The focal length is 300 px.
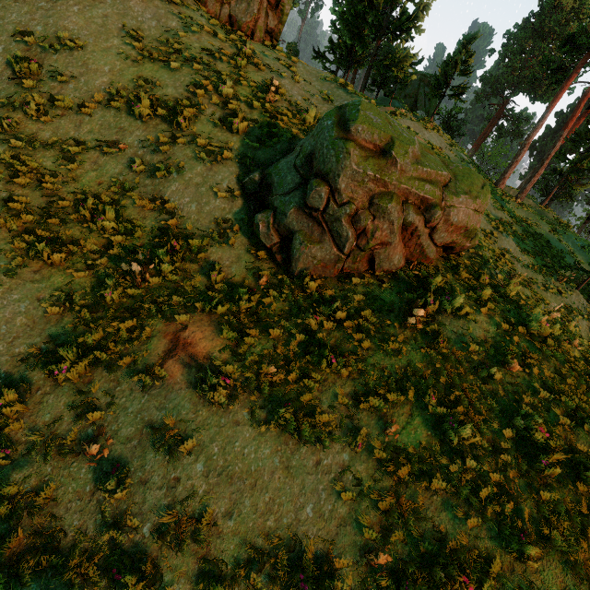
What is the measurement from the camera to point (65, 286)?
244 inches

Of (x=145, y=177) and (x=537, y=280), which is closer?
(x=145, y=177)

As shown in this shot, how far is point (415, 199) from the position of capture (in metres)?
6.86

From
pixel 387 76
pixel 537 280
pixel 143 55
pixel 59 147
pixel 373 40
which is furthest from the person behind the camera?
pixel 387 76

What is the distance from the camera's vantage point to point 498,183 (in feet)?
83.8

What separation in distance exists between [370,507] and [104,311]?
21.0 feet

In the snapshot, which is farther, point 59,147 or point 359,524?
point 59,147

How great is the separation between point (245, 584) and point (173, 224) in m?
7.30

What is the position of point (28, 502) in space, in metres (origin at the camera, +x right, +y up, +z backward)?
(-4.24, -3.30, -4.69)

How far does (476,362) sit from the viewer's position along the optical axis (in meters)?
6.57

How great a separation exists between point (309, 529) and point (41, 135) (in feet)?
35.2

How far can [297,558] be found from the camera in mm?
4848

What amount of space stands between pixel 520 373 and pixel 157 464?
769 cm

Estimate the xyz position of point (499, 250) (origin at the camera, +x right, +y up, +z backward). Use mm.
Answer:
(10118, 2215, -14617)

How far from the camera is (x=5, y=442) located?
482 cm

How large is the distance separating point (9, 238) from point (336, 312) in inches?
287

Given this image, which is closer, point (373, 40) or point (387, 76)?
point (373, 40)

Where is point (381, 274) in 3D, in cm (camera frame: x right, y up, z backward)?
(223, 54, -764)

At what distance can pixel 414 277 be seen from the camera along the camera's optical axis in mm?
7773

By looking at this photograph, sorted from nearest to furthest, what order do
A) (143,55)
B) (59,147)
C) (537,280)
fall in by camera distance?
(59,147) < (143,55) < (537,280)

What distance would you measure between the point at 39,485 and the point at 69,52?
35.3 ft

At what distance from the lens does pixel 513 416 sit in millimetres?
6043

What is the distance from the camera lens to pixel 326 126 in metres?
6.63
